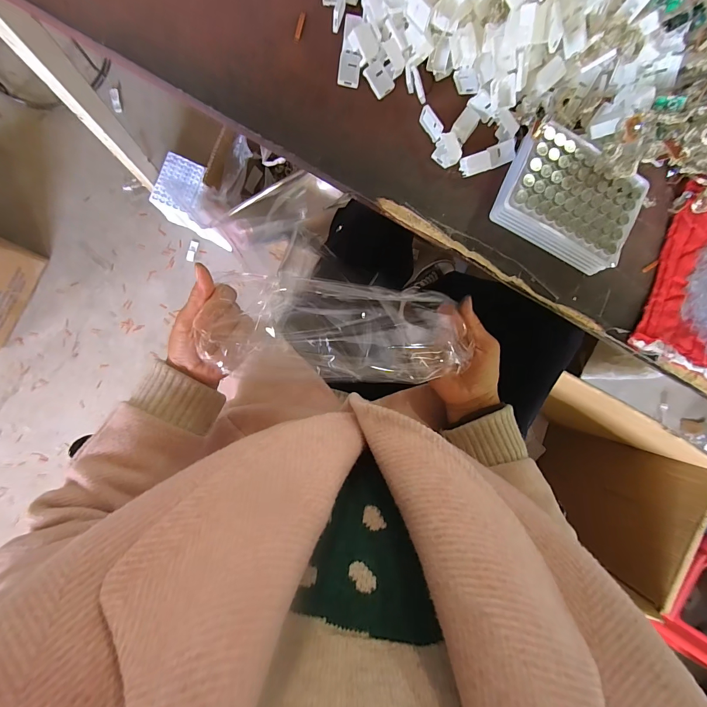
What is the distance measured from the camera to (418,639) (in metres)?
0.180

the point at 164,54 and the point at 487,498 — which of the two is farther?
the point at 164,54

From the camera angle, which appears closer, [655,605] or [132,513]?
[132,513]

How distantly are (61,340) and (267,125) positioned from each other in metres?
0.960

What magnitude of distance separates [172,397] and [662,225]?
0.551m

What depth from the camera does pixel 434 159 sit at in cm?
33.7

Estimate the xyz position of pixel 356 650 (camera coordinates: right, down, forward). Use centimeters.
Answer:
(0.1, 14.6, 17.0)

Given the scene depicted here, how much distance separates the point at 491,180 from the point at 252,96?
239 mm

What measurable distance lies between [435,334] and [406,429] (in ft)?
0.459

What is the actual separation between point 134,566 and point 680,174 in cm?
58.3

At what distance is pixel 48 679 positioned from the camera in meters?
0.134

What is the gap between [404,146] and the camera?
333mm

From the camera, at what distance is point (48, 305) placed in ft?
3.023

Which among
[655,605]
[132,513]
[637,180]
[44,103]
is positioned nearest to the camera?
[132,513]

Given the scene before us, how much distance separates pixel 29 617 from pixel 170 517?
0.059m

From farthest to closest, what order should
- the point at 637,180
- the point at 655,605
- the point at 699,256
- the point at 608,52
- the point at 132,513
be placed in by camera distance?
1. the point at 655,605
2. the point at 699,256
3. the point at 637,180
4. the point at 608,52
5. the point at 132,513

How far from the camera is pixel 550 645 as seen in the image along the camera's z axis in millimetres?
145

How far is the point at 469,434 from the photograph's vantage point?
1.216 ft

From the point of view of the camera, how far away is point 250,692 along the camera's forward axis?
0.113m

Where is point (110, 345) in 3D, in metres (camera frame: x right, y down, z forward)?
(-0.682, -0.022, 0.966)

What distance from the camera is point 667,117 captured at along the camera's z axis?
0.285m

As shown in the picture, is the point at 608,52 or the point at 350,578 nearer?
the point at 350,578

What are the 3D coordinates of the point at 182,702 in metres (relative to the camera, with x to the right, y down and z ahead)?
(-0.053, 0.108, 0.107)
